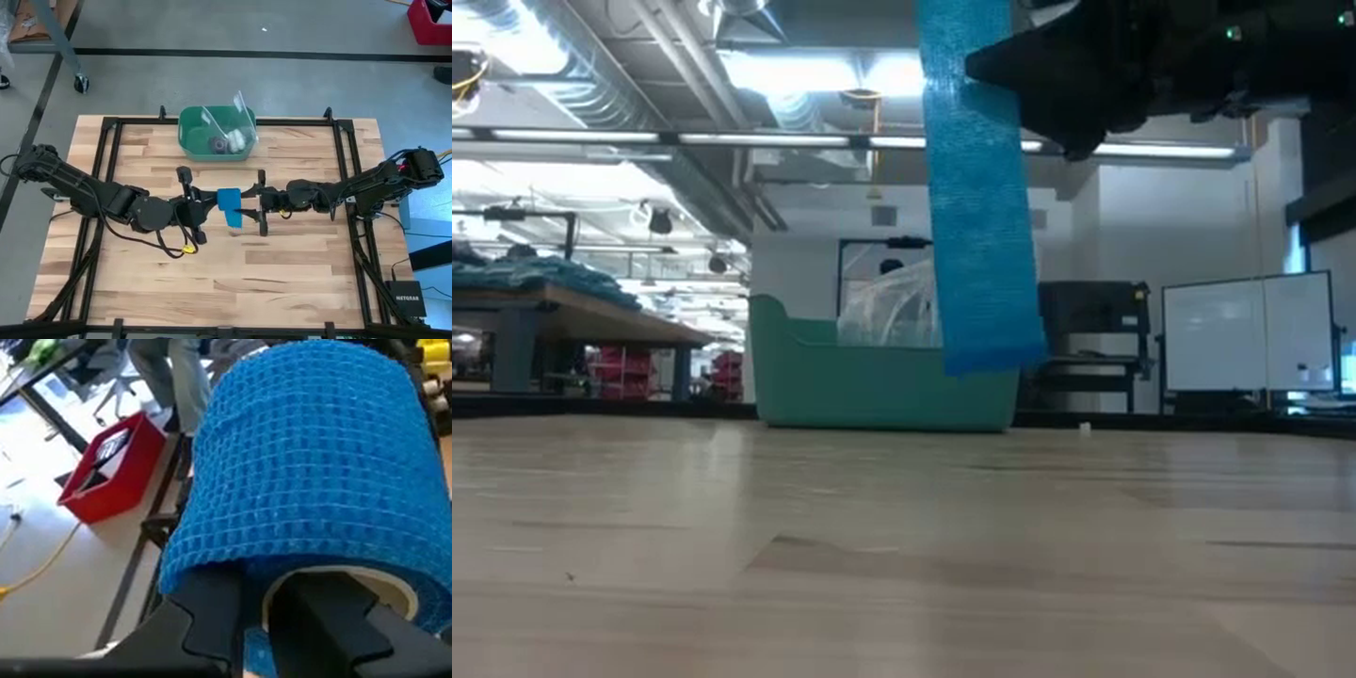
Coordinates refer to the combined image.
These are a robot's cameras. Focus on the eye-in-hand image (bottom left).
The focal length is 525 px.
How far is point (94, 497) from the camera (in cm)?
265.2
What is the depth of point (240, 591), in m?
0.080
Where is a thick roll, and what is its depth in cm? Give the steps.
Position in the image: (316, 455)
Endpoints: (193, 458), (448, 496)
Size in the image = sqrt((448 - 193)^2 + (496 - 458)^2) = 258 px
Actual size: about 5.1 cm
Distance = focal length * actual size / size in the image = 525 * 5.1 / 258 = 10.4 cm
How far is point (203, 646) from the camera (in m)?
0.063
